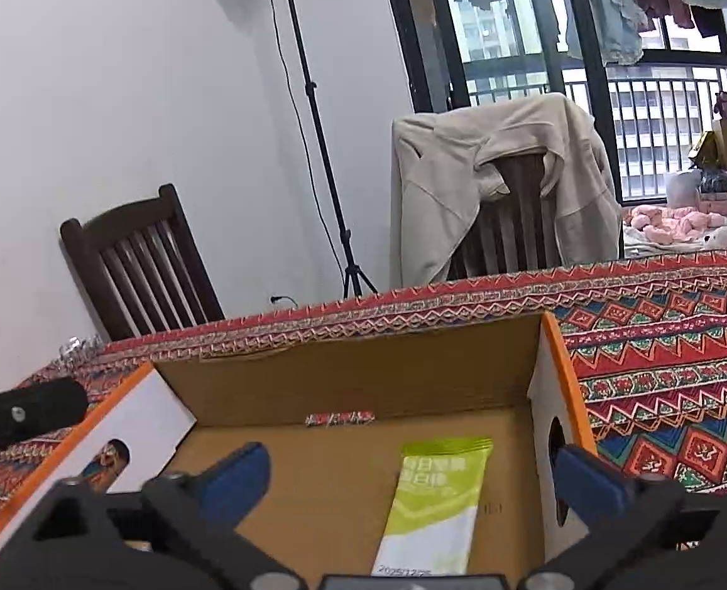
nearer the camera, the spot at pixel [661, 2] or the light stand at [313, 105] = The light stand at [313, 105]
depth of the beige jacket at [502, 187] = 1.02 metres
lens-to-spot at pixel [594, 83] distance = 1.62 metres
the spot at pixel [567, 279] range from camera = 0.50 metres
distance camera to the spot at pixel [671, 418] = 0.25 metres
